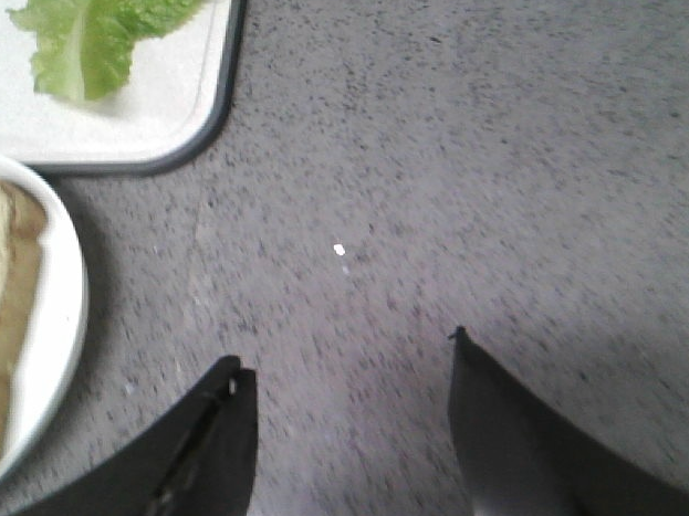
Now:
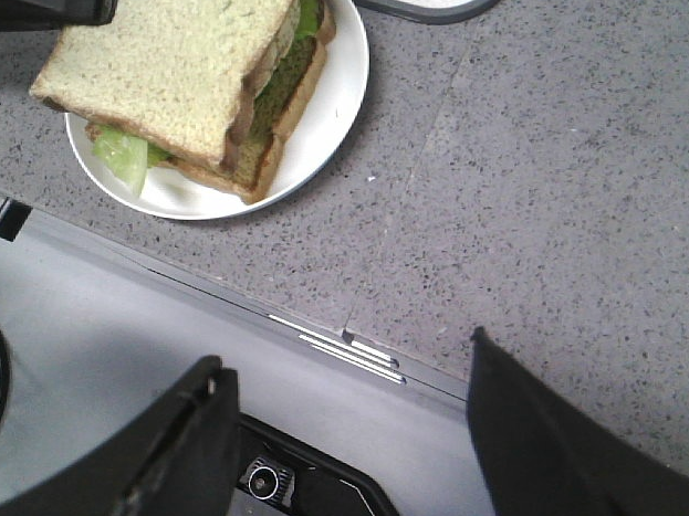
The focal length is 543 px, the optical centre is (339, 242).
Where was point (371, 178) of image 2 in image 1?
[129, 387]
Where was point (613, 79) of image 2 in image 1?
[361, 179]
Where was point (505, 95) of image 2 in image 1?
[257, 232]
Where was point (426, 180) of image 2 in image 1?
[195, 365]
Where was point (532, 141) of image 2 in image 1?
[300, 277]
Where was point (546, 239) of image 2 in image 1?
[348, 390]
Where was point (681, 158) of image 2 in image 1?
[456, 244]
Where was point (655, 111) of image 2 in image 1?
[413, 200]
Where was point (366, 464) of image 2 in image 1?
out of view
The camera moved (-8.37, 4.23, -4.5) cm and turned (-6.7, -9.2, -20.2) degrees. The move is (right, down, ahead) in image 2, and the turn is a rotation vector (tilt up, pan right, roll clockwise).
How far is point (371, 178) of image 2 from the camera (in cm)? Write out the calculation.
Same point in image 1: (129, 387)
Lens distortion: small
Without the rotation = (129, 387) rotated by (6.7, 9.2, 20.2) degrees = (202, 256)
Shift in x = 202 - 371 = -169 px
Pixels from centre = 202 - 339 = -137 px
Depth = (focal length * move right - pixels from centre * move ahead) / shift = (543 * (-8.37) - (-137) * (-4.5)) / (-169) = (-4544.91 - 616.5) / (-169) = -5161.41 / (-169) = 30.5 cm
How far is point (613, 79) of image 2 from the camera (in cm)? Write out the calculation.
Same point in image 1: (361, 179)
Lens distortion: small
Without the rotation = (361, 179) rotated by (6.7, 9.2, 20.2) degrees = (482, 140)
Shift in x = 482 - 613 = -131 px
Pixels from centre = 482 - 339 = 143 px
Depth = (focal length * move right - pixels from centre * move ahead) / shift = (543 * (-8.37) - 143 * (-4.5)) / (-131) = (-4544.91 - (-643.5)) / (-131) = -3901.41 / (-131) = 29.8 cm
